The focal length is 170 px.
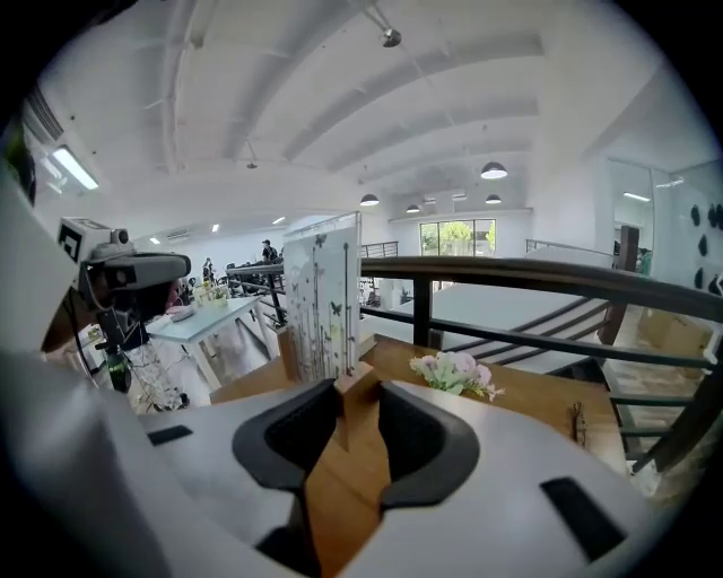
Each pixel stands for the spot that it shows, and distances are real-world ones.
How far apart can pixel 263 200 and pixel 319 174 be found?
1.81 m

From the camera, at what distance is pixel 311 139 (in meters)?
2.92

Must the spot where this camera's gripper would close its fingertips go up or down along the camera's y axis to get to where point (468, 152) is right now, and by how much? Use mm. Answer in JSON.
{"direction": "up", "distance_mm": 3838}

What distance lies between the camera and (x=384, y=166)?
4.49 meters

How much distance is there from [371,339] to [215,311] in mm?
1410

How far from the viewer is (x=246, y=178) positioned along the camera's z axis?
3.27 meters

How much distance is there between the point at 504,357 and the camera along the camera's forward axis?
1.52 m

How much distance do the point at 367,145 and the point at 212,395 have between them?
17.383ft

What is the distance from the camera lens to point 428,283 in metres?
0.54

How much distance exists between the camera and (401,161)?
4.26 meters

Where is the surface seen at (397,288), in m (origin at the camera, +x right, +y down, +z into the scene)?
(1.800, -0.325, 8.323)

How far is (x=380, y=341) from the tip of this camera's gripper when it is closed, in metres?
0.52

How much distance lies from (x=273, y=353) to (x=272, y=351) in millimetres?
33

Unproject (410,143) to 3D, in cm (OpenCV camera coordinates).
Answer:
(125.3, -379.5, 337.1)

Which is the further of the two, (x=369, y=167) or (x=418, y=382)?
(x=369, y=167)

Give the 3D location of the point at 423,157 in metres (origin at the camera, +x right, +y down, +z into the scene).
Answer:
(1.777, -3.926, 3.937)

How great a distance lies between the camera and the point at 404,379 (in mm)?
413

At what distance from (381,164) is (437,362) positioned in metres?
5.72

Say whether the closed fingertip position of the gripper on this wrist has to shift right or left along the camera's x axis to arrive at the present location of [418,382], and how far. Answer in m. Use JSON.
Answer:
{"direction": "right", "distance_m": 0.155}

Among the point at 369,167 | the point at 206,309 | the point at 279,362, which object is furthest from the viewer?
the point at 369,167

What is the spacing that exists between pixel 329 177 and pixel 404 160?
2.33 meters

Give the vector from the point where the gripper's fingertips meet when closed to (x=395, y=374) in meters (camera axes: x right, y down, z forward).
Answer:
(0.104, 0.164, 0.332)

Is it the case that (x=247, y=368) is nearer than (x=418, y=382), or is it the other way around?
(x=418, y=382)

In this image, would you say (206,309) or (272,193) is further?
(272,193)

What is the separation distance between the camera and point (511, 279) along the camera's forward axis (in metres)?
0.36

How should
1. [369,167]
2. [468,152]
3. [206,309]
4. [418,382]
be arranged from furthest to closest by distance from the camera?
[369,167], [468,152], [206,309], [418,382]

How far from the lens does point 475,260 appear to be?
0.42 metres
